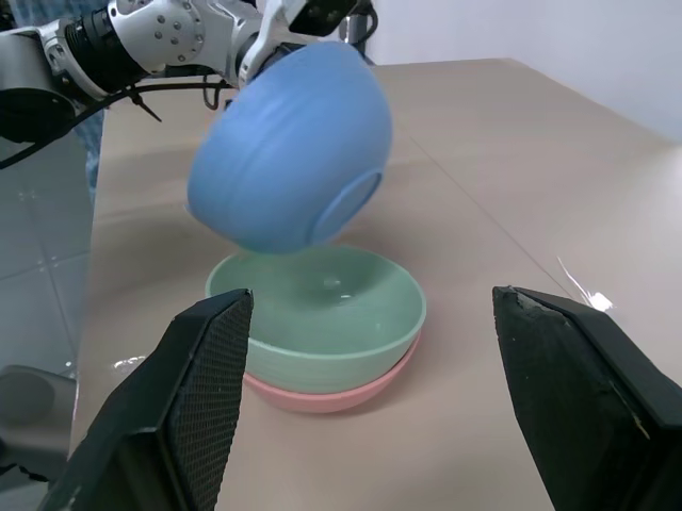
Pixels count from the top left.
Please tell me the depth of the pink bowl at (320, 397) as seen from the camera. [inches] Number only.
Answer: 9.4
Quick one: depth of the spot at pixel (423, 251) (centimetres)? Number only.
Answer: 40.7
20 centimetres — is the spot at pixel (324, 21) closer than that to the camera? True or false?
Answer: false
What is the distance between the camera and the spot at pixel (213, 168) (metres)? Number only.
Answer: 0.223
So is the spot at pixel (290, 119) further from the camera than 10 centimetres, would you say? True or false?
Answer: true
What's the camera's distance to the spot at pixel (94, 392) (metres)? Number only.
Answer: 0.284
